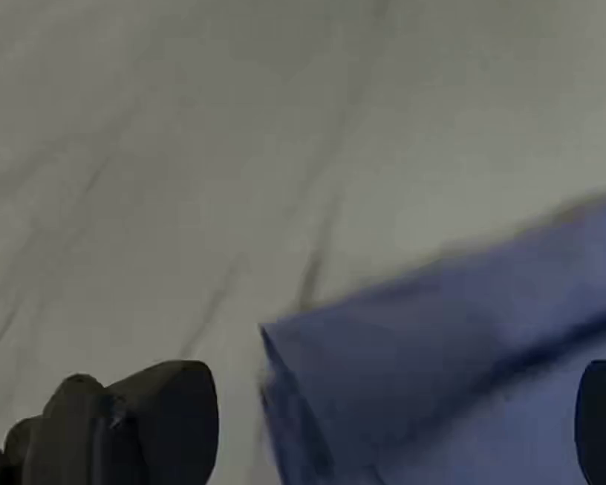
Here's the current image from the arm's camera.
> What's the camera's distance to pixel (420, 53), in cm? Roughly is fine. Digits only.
21
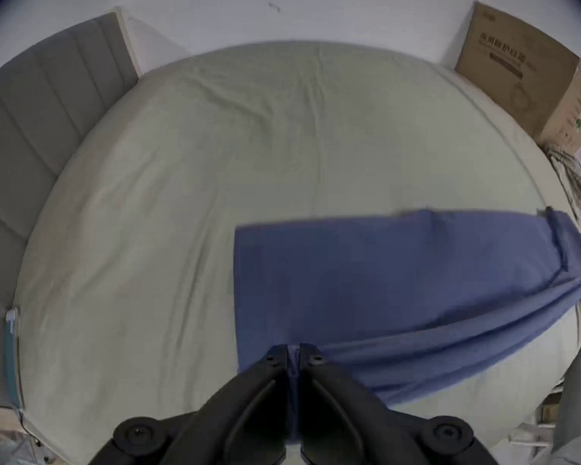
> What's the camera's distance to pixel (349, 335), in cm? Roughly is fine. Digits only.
14
